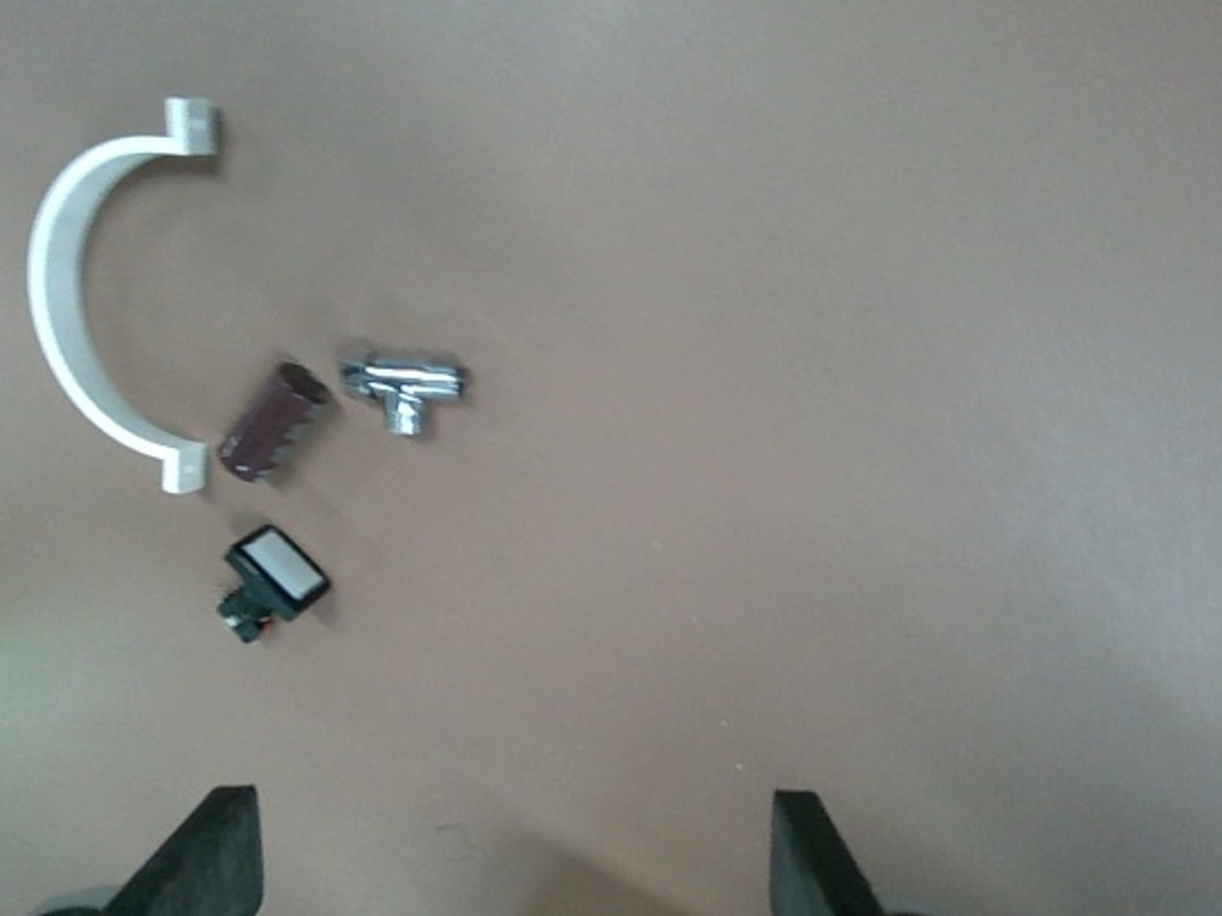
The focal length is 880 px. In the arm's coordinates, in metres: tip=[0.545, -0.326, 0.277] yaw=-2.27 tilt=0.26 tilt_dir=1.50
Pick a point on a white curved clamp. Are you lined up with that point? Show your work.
White curved clamp: pixel (79, 190)
Spot straight below the gripper: (666, 502)
Error right in the image ≈ -0.296 m
Error up in the image ≈ 0.158 m
Image right, in the arm's axes = (cos(yaw), sin(yaw)) = (cos(-2.27), sin(-2.27)) = (-0.644, -0.765)
Image up, in the arm's axes = (-sin(yaw), cos(yaw)) = (0.765, -0.644)
Move = error right × image right + error up × image up = -0.296 × (-0.644, -0.765) + 0.158 × (0.765, -0.644) = (0.311, 0.125) m
Goal = tip + move = (0.545, -0.326) + (0.311, 0.125) = (0.856, -0.201) m
Length of the move = √(0.311² + 0.125²) = 0.335 m
Lined up (within 0.02 m)? 0.335 ≥ 0.02, so no
